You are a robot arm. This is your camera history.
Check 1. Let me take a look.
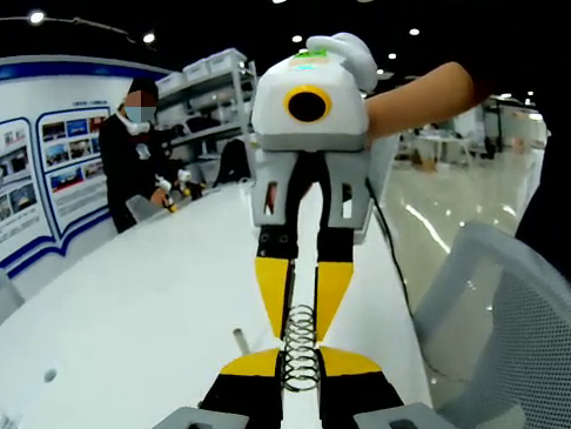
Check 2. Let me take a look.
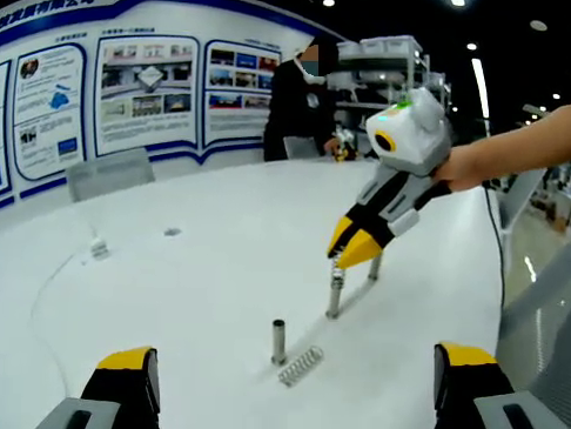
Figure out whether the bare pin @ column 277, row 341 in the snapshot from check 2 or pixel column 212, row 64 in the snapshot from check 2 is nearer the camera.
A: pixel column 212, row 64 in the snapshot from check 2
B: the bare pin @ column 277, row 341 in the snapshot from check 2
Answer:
B
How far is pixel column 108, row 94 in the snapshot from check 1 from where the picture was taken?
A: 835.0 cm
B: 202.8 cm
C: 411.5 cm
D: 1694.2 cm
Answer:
B
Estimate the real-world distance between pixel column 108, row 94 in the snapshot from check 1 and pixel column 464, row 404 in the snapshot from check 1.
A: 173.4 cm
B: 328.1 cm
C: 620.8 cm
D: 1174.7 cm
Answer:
B
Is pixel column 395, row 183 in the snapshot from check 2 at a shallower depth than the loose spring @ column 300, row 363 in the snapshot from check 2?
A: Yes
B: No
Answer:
B
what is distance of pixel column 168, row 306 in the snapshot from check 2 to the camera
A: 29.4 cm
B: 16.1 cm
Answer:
A
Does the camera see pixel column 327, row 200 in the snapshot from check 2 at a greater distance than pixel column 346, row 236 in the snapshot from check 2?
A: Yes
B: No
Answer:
A
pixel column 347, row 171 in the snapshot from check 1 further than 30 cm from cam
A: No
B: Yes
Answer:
A
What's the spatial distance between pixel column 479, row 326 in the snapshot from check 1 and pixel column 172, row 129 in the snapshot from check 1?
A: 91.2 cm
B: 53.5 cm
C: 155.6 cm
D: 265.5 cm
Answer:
D
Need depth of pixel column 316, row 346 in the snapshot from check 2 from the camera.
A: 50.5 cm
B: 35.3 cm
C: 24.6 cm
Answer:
C
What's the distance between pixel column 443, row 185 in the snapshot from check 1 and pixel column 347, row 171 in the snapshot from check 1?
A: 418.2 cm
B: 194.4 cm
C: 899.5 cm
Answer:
A
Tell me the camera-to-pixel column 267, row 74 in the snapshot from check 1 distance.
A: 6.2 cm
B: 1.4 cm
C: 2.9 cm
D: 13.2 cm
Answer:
D
